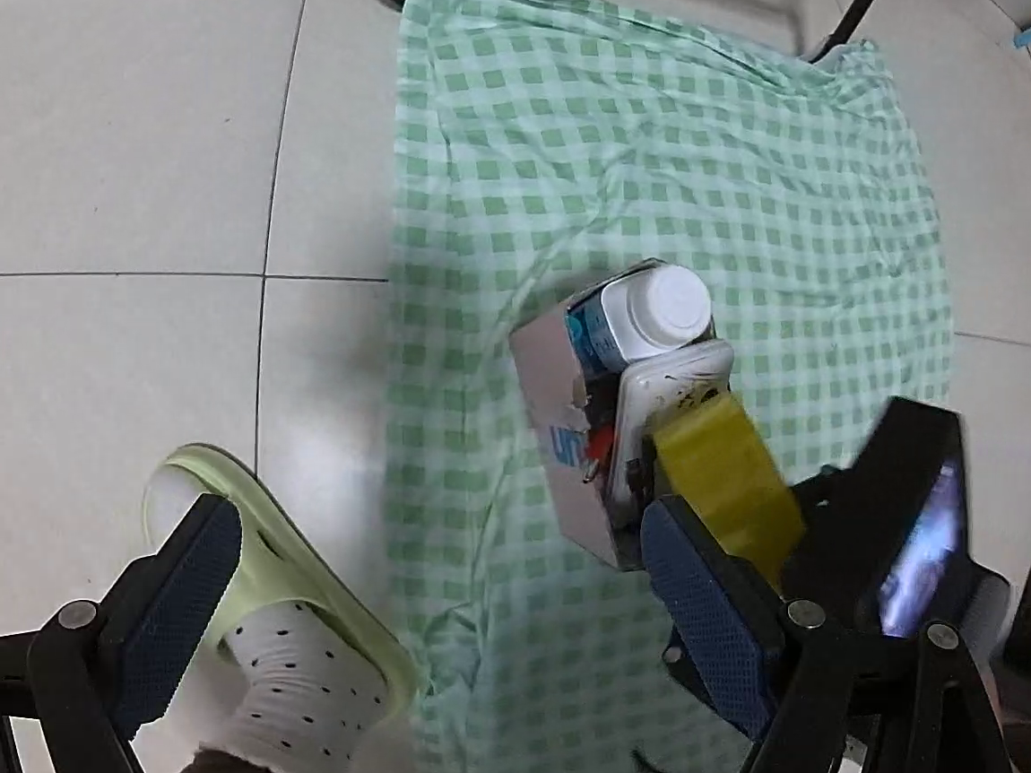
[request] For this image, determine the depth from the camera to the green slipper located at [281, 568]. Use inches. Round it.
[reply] 13
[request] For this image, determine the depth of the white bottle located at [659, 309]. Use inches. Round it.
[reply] 10
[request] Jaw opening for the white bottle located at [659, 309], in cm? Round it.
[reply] 4
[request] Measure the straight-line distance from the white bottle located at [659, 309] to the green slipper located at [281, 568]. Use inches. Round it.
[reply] 11
